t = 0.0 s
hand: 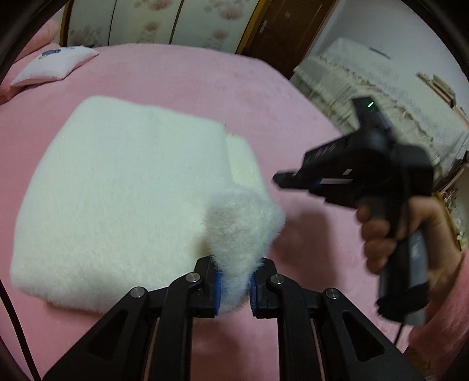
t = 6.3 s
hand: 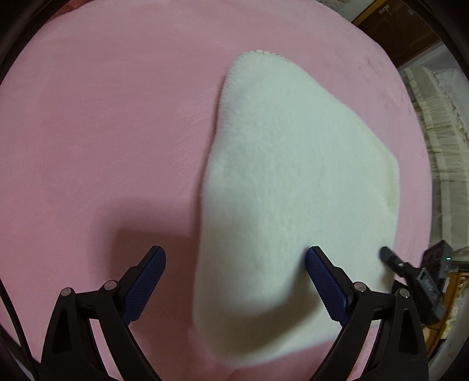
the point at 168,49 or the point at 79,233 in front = point at 79,233
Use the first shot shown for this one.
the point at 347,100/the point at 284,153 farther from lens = point at 347,100
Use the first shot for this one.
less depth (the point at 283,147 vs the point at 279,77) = point at 283,147
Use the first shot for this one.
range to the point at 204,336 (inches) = 8.0
